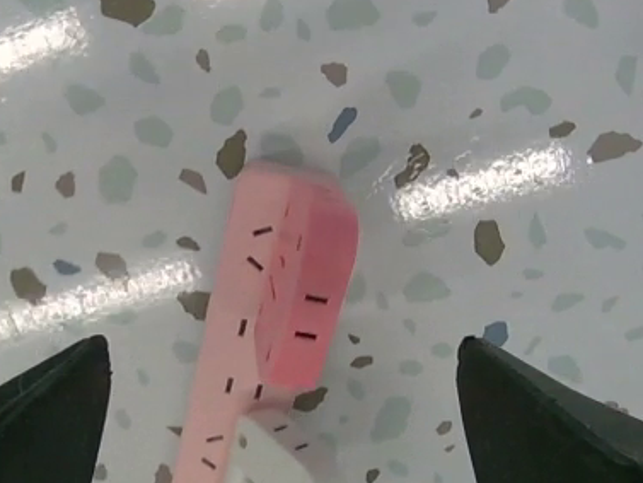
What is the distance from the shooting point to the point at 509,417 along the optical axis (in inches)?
4.58

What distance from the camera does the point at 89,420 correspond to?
13.3 centimetres

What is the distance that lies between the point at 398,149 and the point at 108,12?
0.411 feet

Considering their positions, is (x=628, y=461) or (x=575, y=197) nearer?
(x=628, y=461)

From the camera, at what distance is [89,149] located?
274mm

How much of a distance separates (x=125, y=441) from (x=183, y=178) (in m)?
0.14

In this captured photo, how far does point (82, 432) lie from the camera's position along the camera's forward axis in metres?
0.13

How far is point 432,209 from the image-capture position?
28.6 cm

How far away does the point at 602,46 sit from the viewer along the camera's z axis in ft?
0.87

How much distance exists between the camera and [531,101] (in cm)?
27.2

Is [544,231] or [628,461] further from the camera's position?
[544,231]

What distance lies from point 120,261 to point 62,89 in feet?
0.25

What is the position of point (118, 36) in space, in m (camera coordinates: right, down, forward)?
(-0.079, -0.079, 0.260)

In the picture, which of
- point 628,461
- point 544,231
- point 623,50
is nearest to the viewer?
point 628,461

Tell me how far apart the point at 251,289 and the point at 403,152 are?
0.08 meters

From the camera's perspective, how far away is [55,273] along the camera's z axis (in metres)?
0.29

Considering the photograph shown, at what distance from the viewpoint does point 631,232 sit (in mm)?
291

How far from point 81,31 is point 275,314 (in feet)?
0.45

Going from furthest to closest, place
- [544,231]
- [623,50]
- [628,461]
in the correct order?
[544,231] > [623,50] > [628,461]

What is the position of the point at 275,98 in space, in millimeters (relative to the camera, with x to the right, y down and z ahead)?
(-19, -57, 269)

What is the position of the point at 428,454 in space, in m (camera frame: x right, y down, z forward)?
(0.052, 0.104, 0.326)

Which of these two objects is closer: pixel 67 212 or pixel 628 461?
pixel 628 461

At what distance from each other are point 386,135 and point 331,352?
0.331 feet
